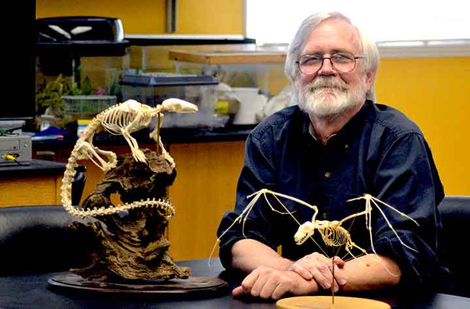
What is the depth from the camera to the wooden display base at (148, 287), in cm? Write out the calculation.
Opposite edges: (47, 280), (227, 286)
Actual size across the line of sight ~ 31.1 cm
Apparent size = sqrt((227 - 47)**2 + (286 - 280)**2) = 180 px
Focal length ~ 1390 px
Distance from the camera = focal length * actual size / apparent size = 1390 * 31.1 / 180 = 240.2 cm
